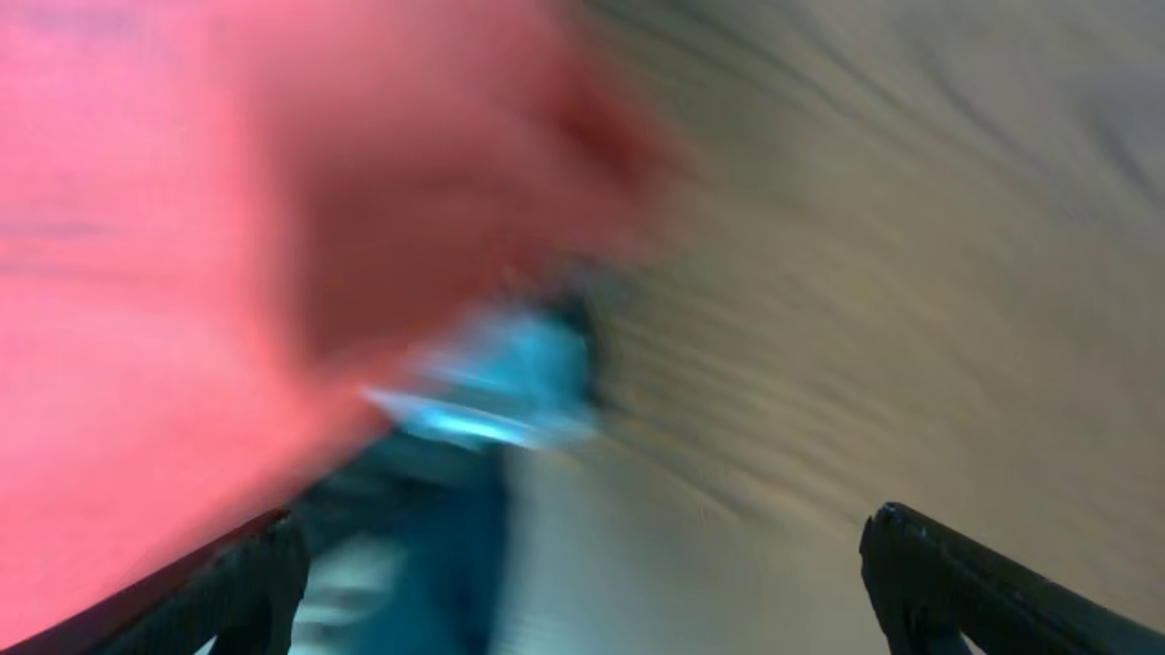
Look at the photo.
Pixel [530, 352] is 58 mm above the table.
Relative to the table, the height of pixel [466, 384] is 71 mm.
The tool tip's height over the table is 174 mm.
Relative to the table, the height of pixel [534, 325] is 58 mm.
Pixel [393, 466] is 74 mm above the table.
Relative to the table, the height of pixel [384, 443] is 79 mm.
